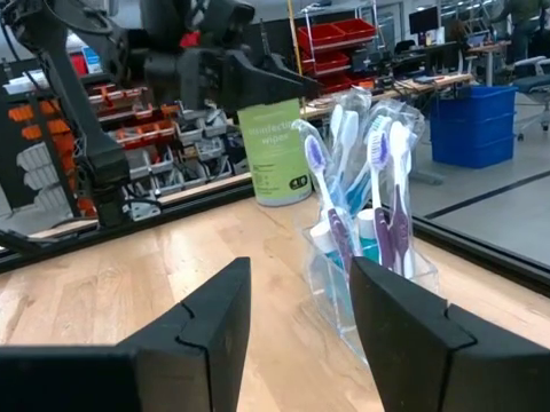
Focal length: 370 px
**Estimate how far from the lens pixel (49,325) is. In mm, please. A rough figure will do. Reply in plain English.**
The depth of pixel (49,325) is 430 millimetres.

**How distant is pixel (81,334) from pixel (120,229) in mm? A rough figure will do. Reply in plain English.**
Pixel (120,229) and pixel (81,334) sit about 282 millimetres from each other.

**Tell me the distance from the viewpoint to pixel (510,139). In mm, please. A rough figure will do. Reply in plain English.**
Pixel (510,139) sits 3158 millimetres from the camera.

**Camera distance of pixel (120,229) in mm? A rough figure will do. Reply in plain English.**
The estimated depth of pixel (120,229) from the camera is 657 millimetres.

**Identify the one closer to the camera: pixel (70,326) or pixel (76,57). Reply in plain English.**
Measured from the camera, the closer of pixel (70,326) and pixel (76,57) is pixel (70,326).

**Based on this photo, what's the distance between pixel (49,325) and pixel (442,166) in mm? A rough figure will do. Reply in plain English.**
Going straight from pixel (49,325) to pixel (442,166) covers 3391 millimetres.

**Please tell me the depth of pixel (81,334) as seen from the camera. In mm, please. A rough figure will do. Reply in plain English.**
In this image, the depth of pixel (81,334) is roughly 401 millimetres.

